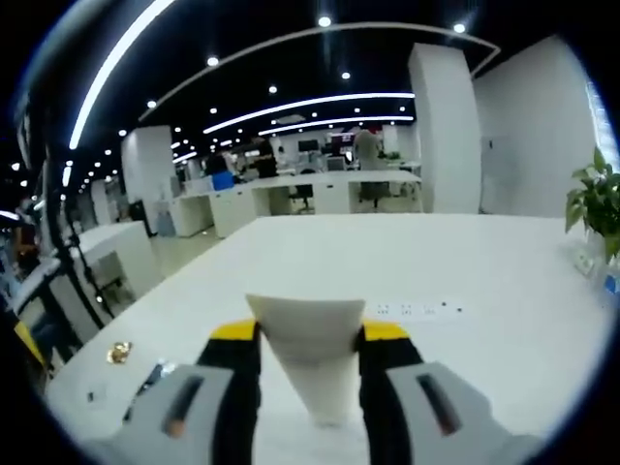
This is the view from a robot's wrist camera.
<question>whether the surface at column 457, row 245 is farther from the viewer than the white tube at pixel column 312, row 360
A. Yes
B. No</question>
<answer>A. Yes</answer>
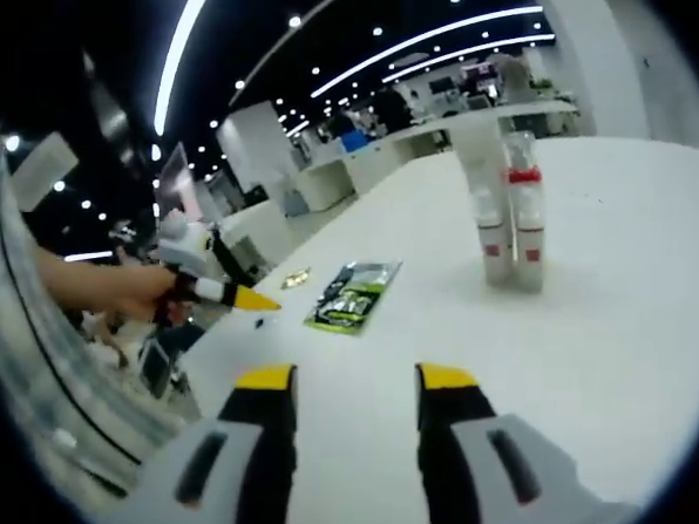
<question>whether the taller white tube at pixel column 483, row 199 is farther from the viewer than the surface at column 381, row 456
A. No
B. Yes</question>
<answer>B. Yes</answer>
